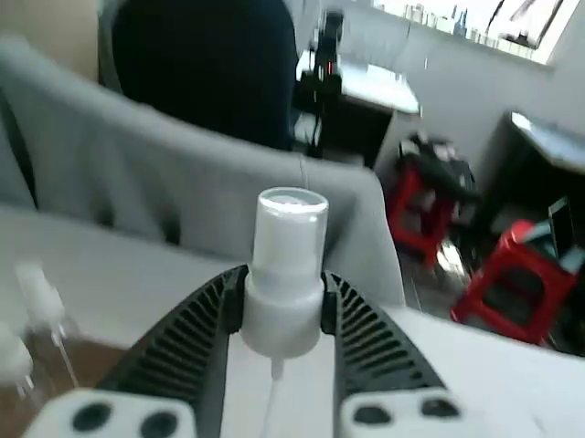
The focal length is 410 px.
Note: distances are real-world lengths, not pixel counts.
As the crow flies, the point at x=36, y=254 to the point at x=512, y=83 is 2.19 meters.
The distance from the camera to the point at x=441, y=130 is 2.23 meters.
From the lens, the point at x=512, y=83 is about 2.06 meters away.
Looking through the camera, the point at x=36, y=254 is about 0.51 meters away.
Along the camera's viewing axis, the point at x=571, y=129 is 2.16 meters out.
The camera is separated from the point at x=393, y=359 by 0.09 meters.
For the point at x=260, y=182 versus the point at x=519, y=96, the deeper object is the point at x=519, y=96.
